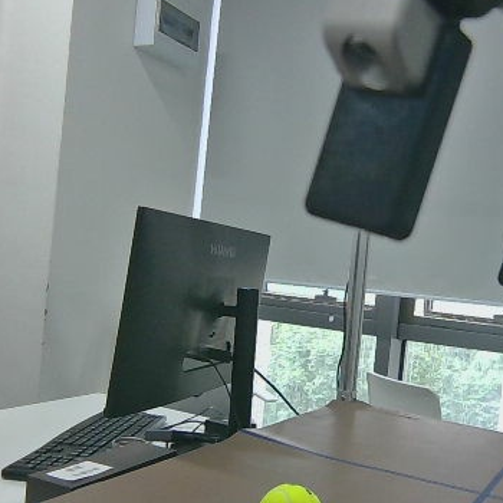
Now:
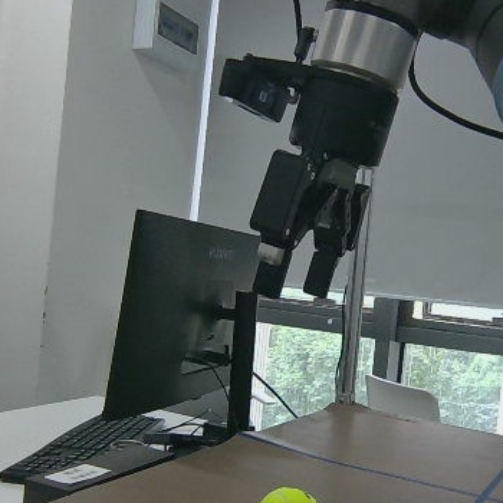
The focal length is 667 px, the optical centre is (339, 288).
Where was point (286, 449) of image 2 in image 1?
[288, 446]
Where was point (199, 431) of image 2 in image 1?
[200, 428]
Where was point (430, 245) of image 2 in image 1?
[431, 242]
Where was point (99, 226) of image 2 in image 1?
[101, 223]
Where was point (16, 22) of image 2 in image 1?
[17, 19]
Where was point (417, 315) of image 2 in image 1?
[418, 312]
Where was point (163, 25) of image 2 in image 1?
[164, 22]
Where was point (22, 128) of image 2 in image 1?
[23, 125]
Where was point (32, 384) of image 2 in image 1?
[33, 381]
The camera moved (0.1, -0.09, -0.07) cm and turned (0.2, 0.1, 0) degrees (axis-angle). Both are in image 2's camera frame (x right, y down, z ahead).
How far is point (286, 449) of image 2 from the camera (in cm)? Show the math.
Match in image 1: (288, 446)
Lens distortion: small
With the camera's turn undone = (288, 446) rotated by (-0.2, -0.1, 0) degrees = (287, 448)
Disparity in x = 287 - 286 = 1 px, too small to triangulate
Depth by eye ~ 103.4 cm
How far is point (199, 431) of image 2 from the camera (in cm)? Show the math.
Match in image 1: (200, 428)
Lens distortion: small
With the camera's turn undone = (200, 428) rotated by (-0.2, -0.1, 0) degrees = (199, 430)
Disparity in y = 430 - 431 = -1 px, too small to triangulate
Depth by eye ~ 141.5 cm
